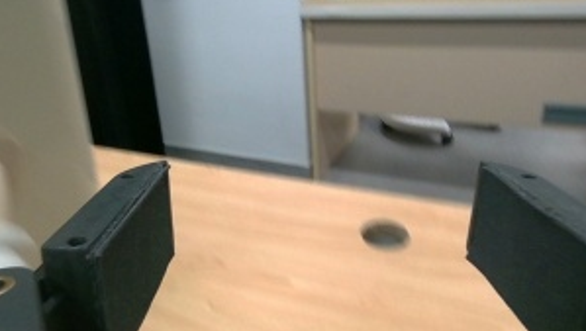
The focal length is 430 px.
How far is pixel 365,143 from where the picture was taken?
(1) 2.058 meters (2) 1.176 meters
1
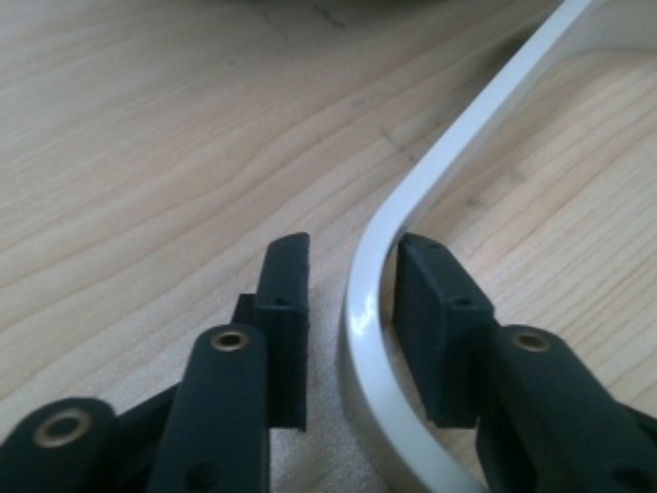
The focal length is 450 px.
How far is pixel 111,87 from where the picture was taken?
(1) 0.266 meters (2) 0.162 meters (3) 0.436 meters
2
